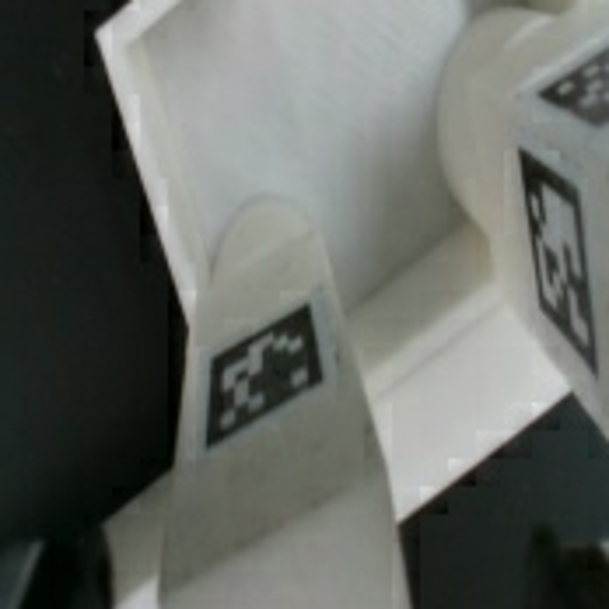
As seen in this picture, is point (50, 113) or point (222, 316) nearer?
point (222, 316)

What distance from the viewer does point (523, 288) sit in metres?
0.123

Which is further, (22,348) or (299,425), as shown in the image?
(22,348)

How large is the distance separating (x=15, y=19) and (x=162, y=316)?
2.27 inches

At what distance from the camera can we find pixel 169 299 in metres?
0.158

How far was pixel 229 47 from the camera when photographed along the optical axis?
14.5cm

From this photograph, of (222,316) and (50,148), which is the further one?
(50,148)

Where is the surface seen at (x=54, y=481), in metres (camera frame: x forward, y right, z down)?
(0.165, -0.075, 0.030)

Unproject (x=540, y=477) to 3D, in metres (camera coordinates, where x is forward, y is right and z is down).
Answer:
(0.184, 0.077, 0.032)

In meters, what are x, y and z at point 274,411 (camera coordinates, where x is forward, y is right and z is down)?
(0.090, -0.005, 0.010)

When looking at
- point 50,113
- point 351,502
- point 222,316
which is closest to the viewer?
point 351,502

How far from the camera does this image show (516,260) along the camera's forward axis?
0.403 ft

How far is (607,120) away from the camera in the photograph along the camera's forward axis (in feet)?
0.291

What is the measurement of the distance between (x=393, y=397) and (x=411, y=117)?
0.045 m

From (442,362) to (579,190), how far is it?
0.055 m

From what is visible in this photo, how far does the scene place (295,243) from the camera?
0.129 metres

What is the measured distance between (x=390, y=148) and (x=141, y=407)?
0.084 meters

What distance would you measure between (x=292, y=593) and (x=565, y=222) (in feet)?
0.197

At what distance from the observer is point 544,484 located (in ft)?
0.607

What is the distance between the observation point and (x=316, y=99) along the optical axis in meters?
0.151

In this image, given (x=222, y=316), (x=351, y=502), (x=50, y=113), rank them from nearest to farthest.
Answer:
(x=351, y=502)
(x=222, y=316)
(x=50, y=113)

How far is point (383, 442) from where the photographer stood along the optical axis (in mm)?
143

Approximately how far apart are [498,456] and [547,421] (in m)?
0.017
